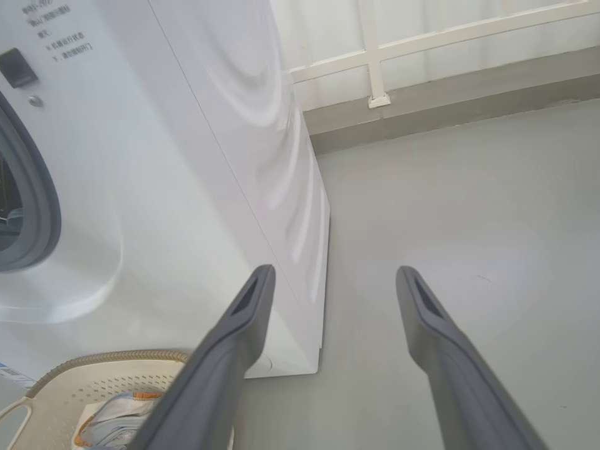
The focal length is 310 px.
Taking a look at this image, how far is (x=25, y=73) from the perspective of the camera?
229 mm

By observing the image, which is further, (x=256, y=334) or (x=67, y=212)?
(x=67, y=212)

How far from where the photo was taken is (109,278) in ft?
1.138

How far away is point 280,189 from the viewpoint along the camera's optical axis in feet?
1.389

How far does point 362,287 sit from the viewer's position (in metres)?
0.574

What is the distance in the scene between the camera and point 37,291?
0.399 meters

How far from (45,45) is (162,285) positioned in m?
0.219

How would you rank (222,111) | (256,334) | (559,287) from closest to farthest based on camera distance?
(256,334) → (222,111) → (559,287)

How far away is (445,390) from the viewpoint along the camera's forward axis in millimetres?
65

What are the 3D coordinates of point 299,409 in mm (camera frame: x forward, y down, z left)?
(431, 271, 3)

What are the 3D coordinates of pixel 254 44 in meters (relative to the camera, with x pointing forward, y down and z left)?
(0.415, -0.231, 0.058)

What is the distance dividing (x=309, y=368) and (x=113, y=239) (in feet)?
0.982

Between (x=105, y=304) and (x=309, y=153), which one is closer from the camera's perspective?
(x=105, y=304)

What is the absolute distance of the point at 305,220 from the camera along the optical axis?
1.724ft

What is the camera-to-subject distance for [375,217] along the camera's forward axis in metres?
0.722

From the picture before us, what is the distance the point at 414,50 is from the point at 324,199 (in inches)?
24.59

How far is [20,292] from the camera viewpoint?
403mm

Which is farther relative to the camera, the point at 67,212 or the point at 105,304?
the point at 105,304

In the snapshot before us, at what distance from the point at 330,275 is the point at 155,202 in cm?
42.1

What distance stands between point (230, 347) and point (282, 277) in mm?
296

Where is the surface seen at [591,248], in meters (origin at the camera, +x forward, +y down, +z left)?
(0.471, 0.038, -0.496)

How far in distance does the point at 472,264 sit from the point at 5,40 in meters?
0.626

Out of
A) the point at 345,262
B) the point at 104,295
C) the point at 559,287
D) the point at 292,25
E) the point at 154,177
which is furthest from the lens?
the point at 292,25
